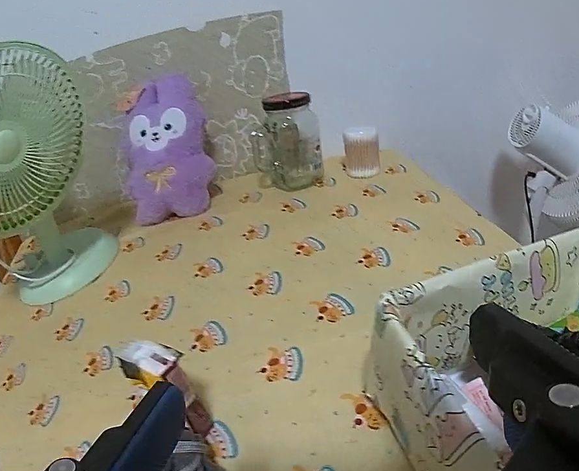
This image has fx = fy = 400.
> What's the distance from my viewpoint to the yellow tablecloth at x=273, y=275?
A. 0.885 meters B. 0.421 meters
B. 0.421 meters
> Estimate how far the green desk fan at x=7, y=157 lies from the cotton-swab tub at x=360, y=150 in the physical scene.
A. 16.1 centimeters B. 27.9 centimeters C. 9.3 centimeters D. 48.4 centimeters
D. 48.4 centimeters
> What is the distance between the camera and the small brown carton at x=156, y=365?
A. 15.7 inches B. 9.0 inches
B. 9.0 inches
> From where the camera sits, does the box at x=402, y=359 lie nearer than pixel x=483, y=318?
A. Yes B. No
B. No
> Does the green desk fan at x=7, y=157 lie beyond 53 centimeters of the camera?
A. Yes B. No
B. No
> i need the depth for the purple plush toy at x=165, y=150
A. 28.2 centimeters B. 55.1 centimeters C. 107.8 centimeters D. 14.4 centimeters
B. 55.1 centimeters
